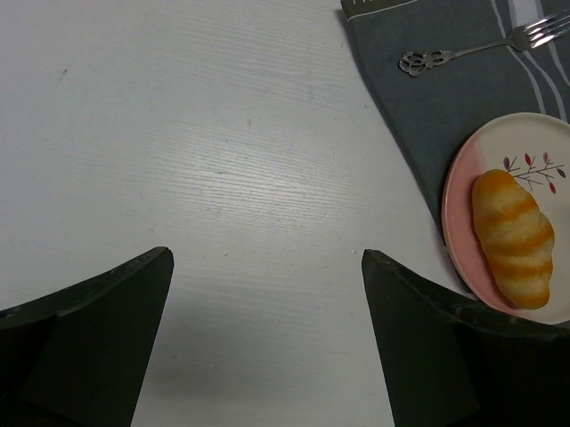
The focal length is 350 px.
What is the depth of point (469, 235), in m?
0.330
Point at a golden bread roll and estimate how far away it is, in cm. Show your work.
Location: (515, 233)
Edge pixels: (490, 171), (544, 305)
Apparent span = sqrt((544 - 490)^2 + (305 - 171)^2) = 144 px
Physical span ≈ 12.9 cm
Depth = focal length * physical span / apparent span = 350 * 12.9 / 144 = 31.4 cm
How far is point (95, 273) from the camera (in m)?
0.275
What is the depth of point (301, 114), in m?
0.317
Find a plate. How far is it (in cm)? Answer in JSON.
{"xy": [525, 144], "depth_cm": 35.1}
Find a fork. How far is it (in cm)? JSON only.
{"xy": [529, 36], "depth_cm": 36.9}
